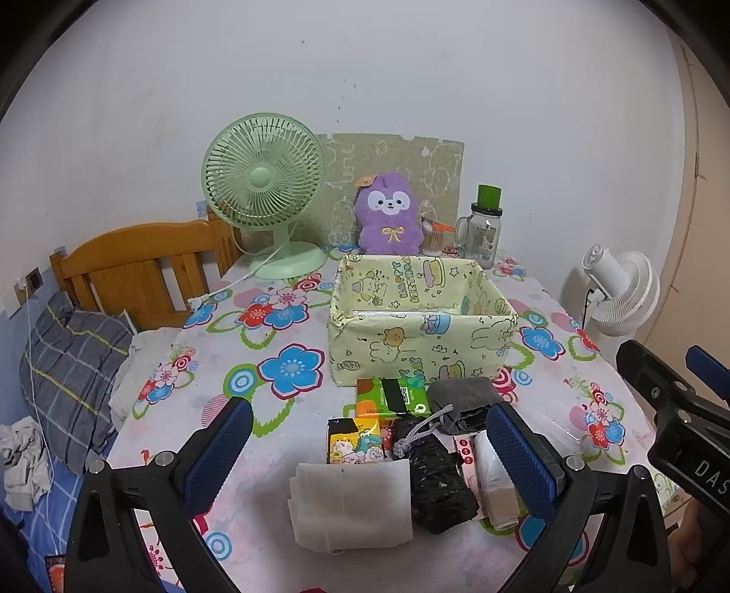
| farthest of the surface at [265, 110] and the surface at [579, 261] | the surface at [579, 261] |
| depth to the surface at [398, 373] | 29.6 centimeters |
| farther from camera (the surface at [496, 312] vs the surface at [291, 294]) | the surface at [291, 294] |
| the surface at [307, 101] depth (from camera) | 48.6 centimeters |
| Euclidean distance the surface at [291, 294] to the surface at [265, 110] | 45.2 centimeters |
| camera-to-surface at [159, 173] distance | 52.3 centimeters |
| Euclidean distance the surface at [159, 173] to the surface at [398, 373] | 78.4 centimeters |
